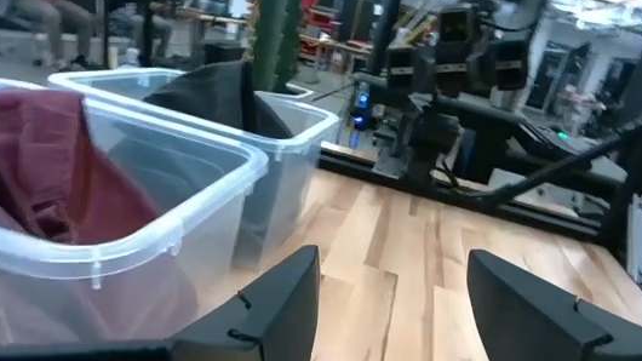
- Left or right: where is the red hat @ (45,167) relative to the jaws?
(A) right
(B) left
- (B)
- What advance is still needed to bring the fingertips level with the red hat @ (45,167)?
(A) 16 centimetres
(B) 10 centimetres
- (A)
